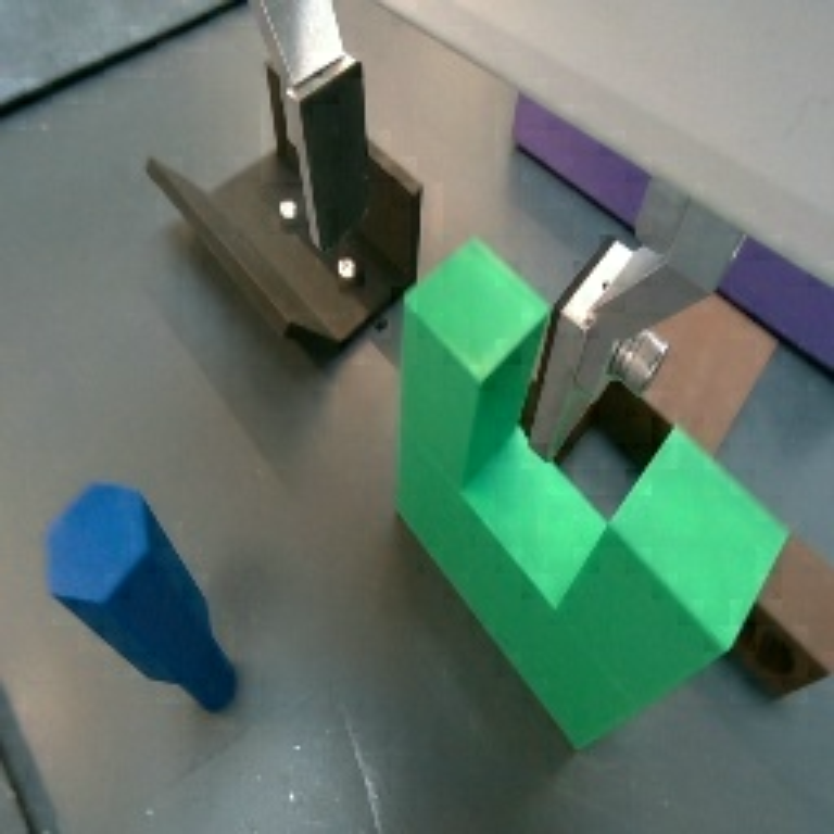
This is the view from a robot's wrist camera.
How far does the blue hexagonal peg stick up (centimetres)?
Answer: 10.0 centimetres
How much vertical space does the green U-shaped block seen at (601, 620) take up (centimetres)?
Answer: 10.0 centimetres
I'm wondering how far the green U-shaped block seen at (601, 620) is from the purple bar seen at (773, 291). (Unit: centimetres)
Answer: 21.4 centimetres
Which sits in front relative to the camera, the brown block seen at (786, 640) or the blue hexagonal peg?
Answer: the blue hexagonal peg
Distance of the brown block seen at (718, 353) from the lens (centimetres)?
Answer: 23.2 centimetres
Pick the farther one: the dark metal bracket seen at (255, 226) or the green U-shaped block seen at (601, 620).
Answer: the dark metal bracket
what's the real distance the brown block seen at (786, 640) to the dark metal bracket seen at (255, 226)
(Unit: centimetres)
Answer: 28.7 centimetres
